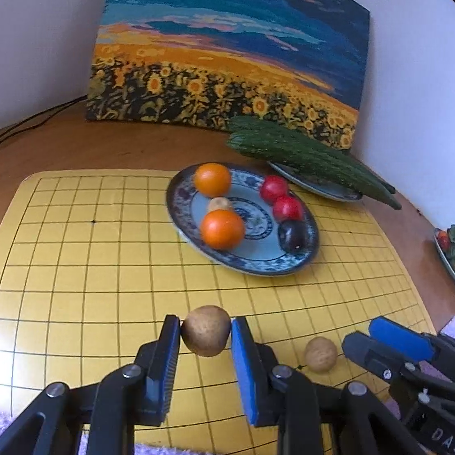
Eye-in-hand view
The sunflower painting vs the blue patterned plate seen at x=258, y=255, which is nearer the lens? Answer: the blue patterned plate
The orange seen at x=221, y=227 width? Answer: about 33 mm
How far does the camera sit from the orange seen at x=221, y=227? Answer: about 177 mm
